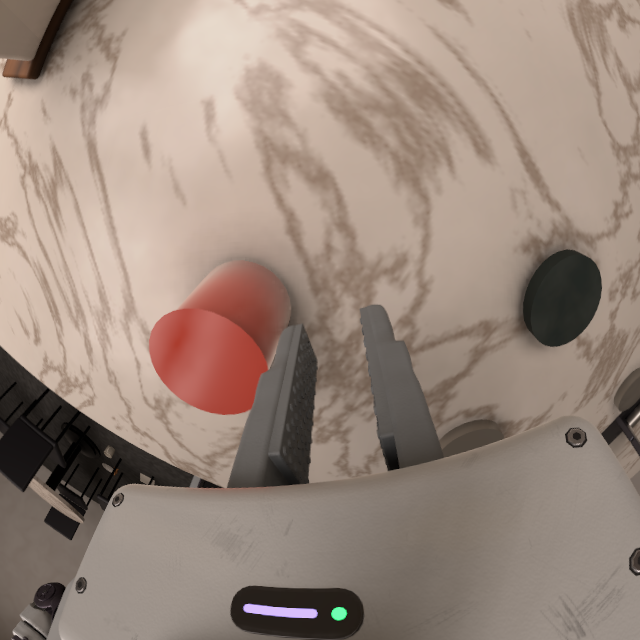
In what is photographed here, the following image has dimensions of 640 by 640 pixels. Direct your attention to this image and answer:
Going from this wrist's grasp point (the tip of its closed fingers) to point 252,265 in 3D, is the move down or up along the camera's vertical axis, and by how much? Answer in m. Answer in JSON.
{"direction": "up", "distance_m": 0.041}

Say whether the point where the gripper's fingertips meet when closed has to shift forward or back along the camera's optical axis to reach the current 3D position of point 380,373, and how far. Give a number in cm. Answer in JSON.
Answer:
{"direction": "back", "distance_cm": 6.1}

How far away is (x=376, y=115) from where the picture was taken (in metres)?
0.167

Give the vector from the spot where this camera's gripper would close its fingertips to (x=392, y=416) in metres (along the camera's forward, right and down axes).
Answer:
(-0.078, 0.009, 0.023)

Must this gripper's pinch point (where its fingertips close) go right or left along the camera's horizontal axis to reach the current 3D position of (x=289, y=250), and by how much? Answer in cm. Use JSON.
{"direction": "left", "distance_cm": 3.2}

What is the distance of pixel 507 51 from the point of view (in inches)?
4.87

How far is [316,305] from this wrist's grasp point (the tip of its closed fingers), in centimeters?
9.6

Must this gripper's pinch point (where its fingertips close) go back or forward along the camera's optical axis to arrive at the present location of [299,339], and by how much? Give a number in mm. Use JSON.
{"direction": "back", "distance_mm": 27}

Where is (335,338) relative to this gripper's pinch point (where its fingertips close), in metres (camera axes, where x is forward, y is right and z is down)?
(0.108, 0.005, 0.015)

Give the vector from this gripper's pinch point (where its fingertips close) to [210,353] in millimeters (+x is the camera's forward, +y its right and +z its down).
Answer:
(14, -71, 19)

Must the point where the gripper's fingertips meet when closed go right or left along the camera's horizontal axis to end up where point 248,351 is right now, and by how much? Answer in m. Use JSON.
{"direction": "left", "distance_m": 0.048}

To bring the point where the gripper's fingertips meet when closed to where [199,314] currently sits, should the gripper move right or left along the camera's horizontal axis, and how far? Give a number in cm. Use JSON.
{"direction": "left", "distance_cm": 7.3}

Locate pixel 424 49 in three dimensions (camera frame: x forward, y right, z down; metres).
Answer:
(0.136, 0.074, -0.191)

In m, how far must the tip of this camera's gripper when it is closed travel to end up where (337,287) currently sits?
0.089

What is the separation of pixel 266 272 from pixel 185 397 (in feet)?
0.355

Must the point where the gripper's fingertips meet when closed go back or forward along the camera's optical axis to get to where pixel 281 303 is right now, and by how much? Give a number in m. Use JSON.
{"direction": "forward", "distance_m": 0.067}

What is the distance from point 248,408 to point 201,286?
0.283 feet

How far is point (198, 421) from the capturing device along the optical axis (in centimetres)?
32.5

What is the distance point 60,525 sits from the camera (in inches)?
69.04

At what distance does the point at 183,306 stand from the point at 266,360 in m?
0.060
